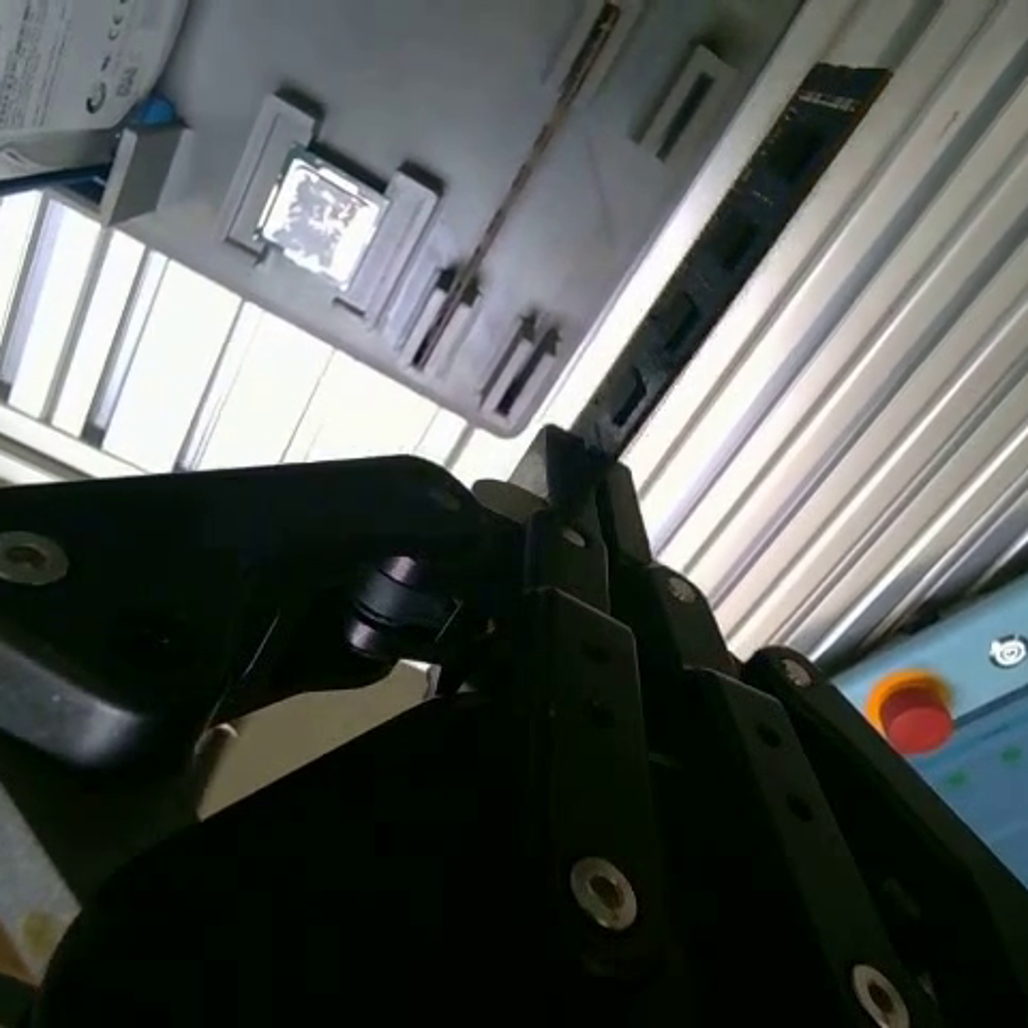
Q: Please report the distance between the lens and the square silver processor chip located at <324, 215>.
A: 0.295 m.
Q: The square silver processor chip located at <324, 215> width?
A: 0.036 m.
